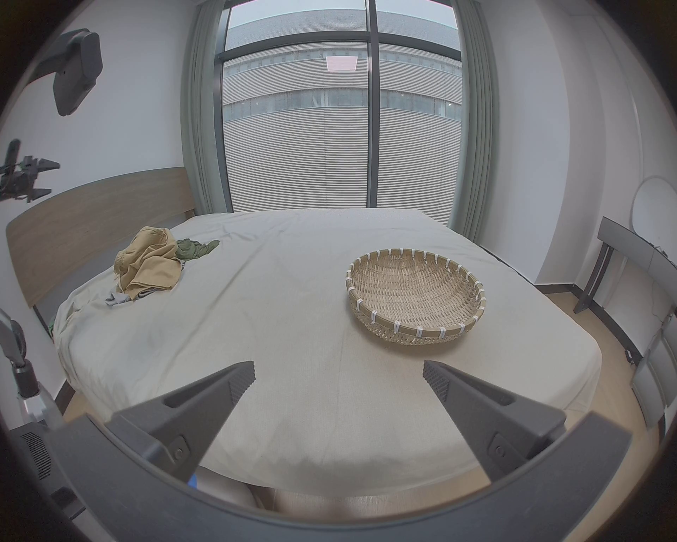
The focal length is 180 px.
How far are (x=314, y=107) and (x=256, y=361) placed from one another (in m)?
1.893

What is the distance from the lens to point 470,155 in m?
1.196

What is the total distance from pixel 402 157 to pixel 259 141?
1.314 m

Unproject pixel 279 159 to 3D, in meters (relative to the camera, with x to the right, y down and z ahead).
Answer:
(-0.544, -1.039, 1.495)

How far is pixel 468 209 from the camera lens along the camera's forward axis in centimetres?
141.3

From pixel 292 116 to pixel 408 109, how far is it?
103.0 cm

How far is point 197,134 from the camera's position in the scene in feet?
3.605

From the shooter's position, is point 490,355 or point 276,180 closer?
point 490,355

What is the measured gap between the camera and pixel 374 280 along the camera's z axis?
0.428m

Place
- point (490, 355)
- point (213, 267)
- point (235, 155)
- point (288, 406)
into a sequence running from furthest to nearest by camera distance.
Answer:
point (235, 155) → point (213, 267) → point (490, 355) → point (288, 406)

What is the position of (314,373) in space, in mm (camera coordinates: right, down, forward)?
(-36, 153, 254)

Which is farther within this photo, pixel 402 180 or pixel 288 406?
pixel 402 180

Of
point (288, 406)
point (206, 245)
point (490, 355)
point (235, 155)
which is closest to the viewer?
point (288, 406)

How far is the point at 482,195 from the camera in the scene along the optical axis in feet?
4.340

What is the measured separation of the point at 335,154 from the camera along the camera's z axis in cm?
148.6

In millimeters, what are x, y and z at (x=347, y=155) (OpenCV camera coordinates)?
(81, -1054, 1492)

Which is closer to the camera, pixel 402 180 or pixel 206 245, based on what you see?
pixel 206 245

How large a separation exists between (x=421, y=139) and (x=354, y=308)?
1729 millimetres

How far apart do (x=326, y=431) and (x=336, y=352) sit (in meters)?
0.125

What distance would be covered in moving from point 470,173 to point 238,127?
85.70 inches

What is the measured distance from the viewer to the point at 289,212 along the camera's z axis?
1291mm

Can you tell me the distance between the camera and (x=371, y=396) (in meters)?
0.219

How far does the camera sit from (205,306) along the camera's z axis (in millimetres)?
383
